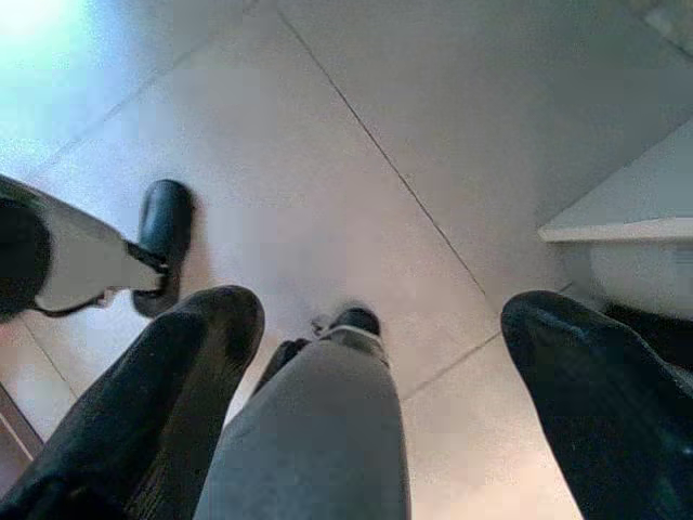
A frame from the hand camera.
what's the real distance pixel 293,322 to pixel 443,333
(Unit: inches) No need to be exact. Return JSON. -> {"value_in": 8}
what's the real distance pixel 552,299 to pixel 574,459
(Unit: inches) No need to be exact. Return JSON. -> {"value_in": 1}
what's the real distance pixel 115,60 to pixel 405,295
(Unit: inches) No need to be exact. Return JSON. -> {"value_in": 21}
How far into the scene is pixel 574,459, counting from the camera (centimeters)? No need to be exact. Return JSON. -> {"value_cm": 8}
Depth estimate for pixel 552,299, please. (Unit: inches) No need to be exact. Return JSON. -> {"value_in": 4}
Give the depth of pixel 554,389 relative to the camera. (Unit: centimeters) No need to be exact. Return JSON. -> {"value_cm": 8}
